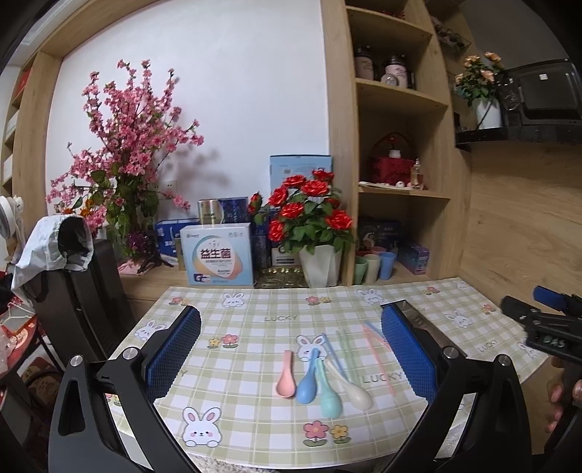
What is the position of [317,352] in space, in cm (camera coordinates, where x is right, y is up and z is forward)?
(6.5, -25.7, 47.6)

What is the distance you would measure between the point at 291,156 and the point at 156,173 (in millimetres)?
718

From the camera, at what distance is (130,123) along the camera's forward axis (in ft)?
2.229

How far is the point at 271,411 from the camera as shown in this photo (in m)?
0.320

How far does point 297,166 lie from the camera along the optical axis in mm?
935

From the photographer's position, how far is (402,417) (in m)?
0.273

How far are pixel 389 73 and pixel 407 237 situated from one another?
794 mm

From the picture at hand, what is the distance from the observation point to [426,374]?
6.2 cm

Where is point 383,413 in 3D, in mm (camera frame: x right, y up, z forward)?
(172, -311, 292)

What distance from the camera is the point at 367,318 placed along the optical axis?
1.954 feet

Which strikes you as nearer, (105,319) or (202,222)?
(105,319)

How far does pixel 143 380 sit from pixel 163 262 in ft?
3.779

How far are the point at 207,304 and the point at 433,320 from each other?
711mm

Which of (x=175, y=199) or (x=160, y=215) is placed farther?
(x=160, y=215)

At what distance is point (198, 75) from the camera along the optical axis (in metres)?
0.848

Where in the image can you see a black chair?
[83, 291]

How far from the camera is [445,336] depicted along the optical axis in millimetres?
452

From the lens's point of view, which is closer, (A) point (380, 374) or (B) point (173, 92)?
(A) point (380, 374)
